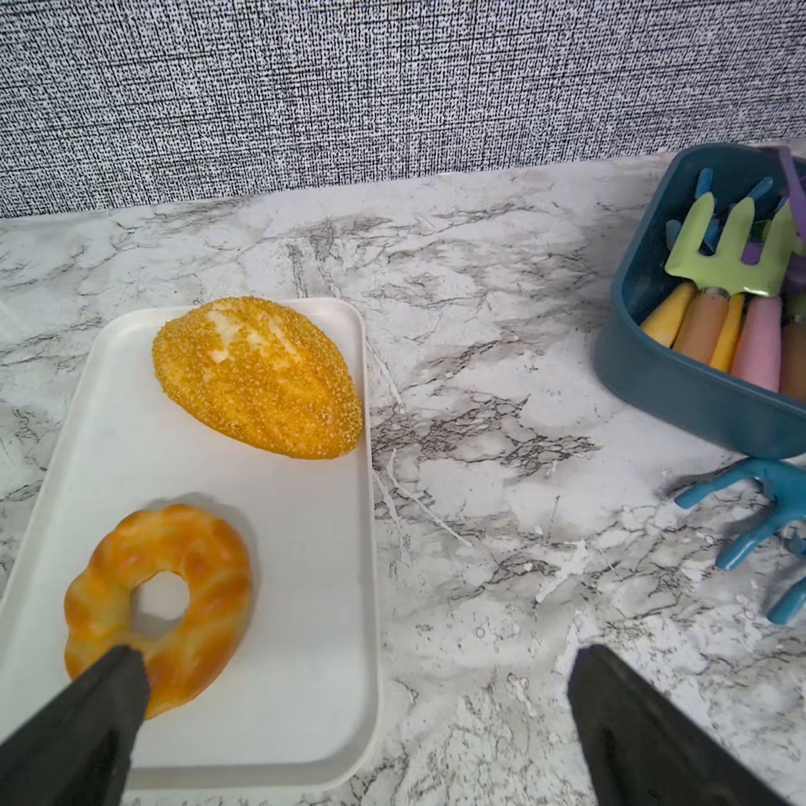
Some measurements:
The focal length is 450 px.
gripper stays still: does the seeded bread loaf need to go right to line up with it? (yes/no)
yes
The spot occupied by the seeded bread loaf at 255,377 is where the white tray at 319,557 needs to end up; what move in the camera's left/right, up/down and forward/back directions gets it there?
4.1 cm left, 10.3 cm up, 1.0 cm forward
